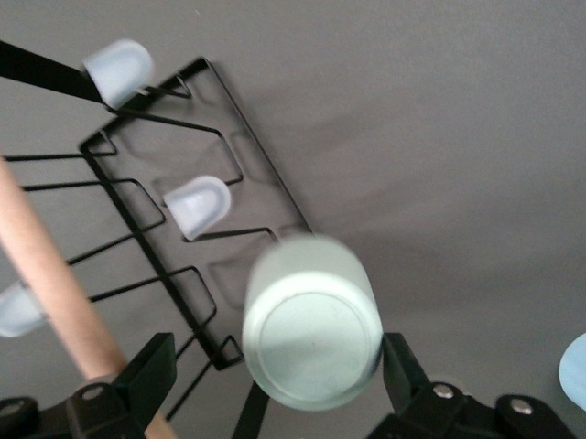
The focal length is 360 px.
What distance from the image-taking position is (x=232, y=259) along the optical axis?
1.003 feet

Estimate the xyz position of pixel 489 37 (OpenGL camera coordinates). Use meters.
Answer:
(0.146, 0.139, -0.264)

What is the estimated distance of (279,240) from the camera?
0.985ft

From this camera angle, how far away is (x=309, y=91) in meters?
0.28

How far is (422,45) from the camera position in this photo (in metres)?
0.27

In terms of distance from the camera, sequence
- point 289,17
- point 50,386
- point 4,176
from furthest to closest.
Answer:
point 50,386 > point 289,17 > point 4,176

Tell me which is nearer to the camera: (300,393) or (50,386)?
(300,393)

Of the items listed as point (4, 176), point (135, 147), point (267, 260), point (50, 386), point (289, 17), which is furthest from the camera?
point (50, 386)

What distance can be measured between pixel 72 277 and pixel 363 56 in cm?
24.7

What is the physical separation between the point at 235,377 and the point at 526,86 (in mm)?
340

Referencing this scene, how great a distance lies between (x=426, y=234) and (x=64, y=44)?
339mm

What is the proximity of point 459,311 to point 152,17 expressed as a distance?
34.9 cm

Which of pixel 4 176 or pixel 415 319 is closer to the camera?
pixel 4 176

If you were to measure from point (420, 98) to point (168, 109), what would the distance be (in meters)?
0.20

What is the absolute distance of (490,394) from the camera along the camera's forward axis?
30.3 centimetres

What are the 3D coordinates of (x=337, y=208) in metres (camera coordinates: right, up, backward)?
(0.035, 0.010, -0.292)

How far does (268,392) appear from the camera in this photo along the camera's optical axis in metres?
0.15

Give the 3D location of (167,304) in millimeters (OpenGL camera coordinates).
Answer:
(-115, -75, -316)

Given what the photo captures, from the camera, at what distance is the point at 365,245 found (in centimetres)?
29.4

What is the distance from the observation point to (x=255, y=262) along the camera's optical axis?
0.999ft

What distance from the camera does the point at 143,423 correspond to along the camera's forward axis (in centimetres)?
12.1

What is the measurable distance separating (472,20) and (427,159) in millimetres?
107

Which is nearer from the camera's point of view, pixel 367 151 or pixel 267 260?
pixel 267 260
